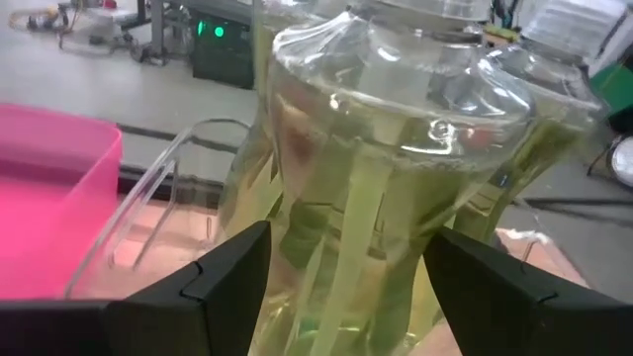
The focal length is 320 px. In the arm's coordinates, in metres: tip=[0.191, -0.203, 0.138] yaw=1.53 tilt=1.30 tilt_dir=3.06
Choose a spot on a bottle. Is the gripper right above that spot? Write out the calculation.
Bottle: pixel (407, 138)
Spot straight below the gripper: (348, 232)
Error right in the picture ~ 0.010 m
Error up in the picture ~ 0.002 m
Picture right, in the arm's axes = (cos(yaw), sin(yaw)) = (cos(1.53), sin(1.53)) = (0.041, 0.999)
Picture up, in the arm's axes = (-sin(yaw), cos(yaw)) = (-0.999, 0.041)
Move = error right * picture right + error up * picture up = 0.010 * (0.041, 0.999) + 0.002 * (-0.999, 0.041) = (-0.002, 0.010) m
New position = tip + move = (0.191, -0.203) + (-0.002, 0.010) = (0.189, -0.193) m
Distance to move = sqrt((-0.002)**2 + 0.010**2) = 0.010 m
Lined up (within 0.02 m)? 0.010 < 0.02, so yes
